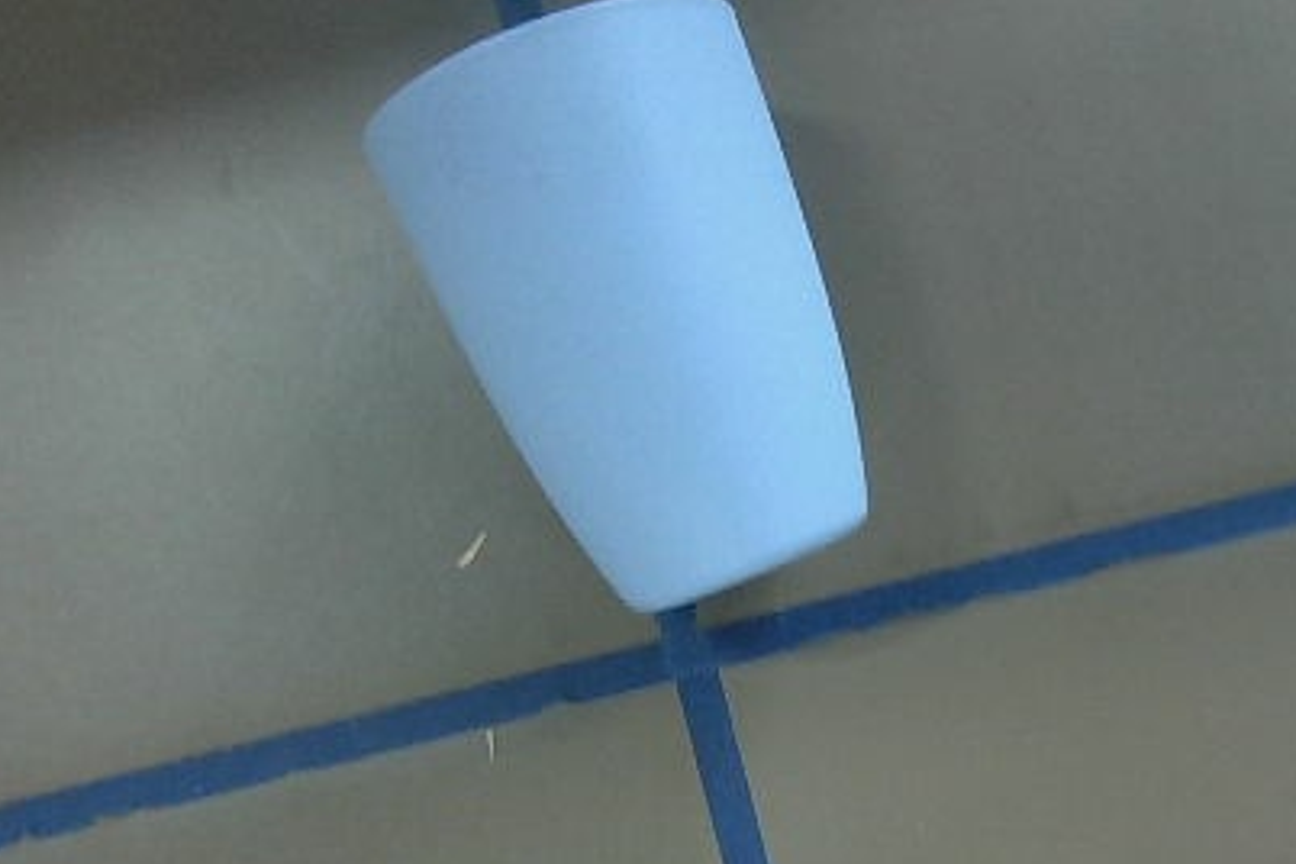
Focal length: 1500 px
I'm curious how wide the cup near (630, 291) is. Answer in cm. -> Approx. 7.0 centimeters
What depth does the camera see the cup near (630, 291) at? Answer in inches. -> Approx. 10.7 inches
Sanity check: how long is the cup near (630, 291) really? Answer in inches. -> Approx. 4.2 inches
